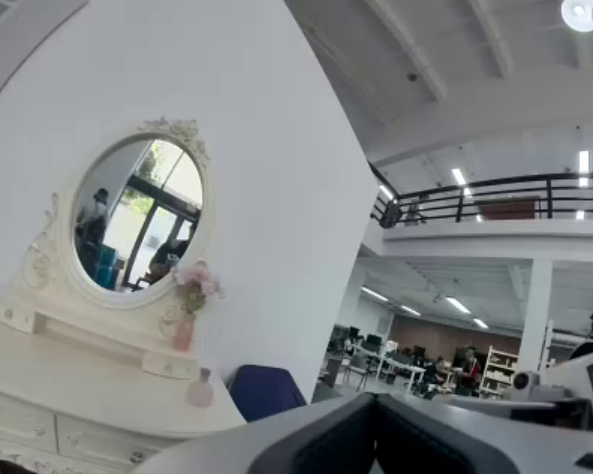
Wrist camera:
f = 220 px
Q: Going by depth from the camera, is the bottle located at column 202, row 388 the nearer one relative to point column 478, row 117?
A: yes
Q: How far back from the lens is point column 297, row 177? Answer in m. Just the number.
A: 1.15
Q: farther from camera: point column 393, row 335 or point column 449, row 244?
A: point column 393, row 335
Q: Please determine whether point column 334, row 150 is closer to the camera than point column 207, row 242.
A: no
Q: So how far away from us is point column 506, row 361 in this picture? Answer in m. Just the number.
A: 3.48
